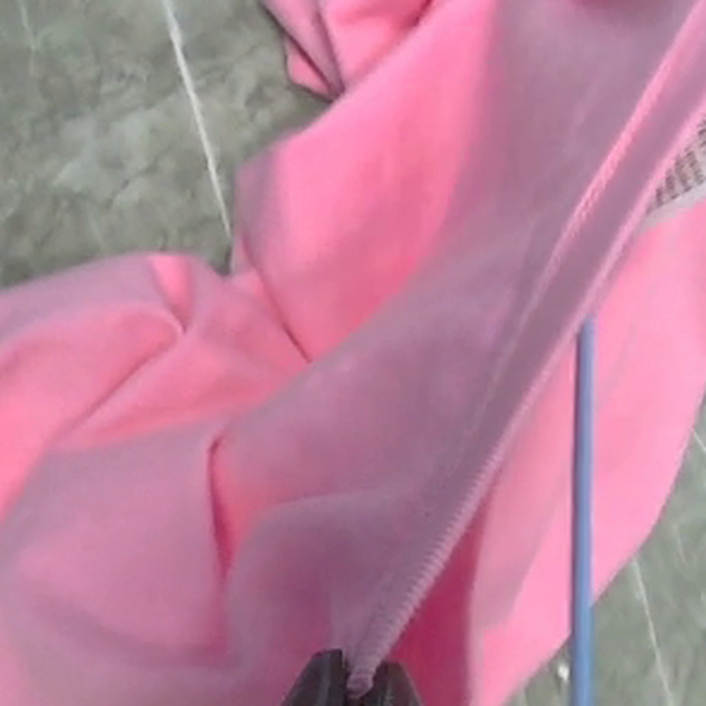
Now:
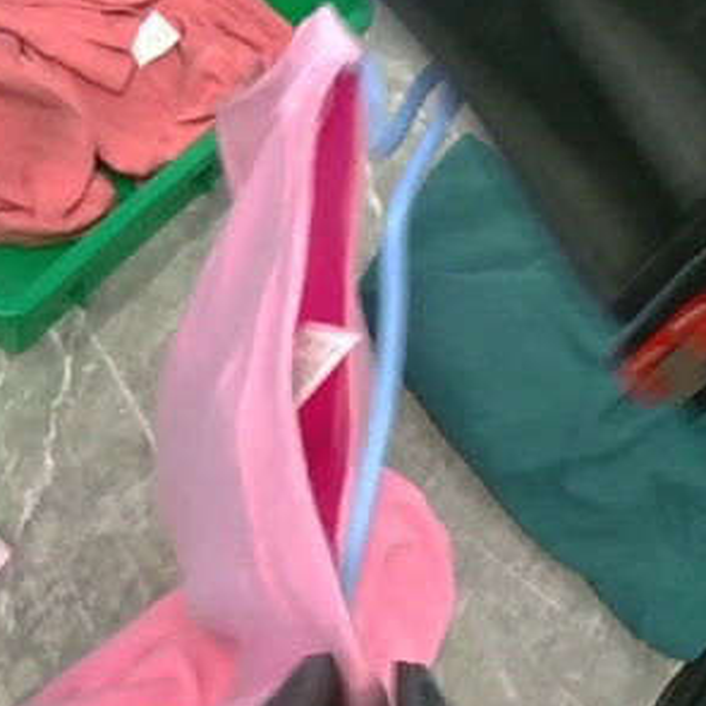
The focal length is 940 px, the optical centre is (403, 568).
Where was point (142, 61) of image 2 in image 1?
out of view
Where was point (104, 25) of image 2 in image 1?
out of view
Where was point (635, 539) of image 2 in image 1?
out of view
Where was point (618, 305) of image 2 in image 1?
moved
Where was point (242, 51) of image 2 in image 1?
out of view
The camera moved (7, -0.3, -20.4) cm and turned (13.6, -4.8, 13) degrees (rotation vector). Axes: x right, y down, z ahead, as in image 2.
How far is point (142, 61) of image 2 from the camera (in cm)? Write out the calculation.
Same point in image 1: out of view, so can't triangulate
Depth by eye ~ 60.6 cm
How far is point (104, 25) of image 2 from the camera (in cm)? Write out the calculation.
Same point in image 1: out of view, so can't triangulate
Depth by eye ~ 60.3 cm
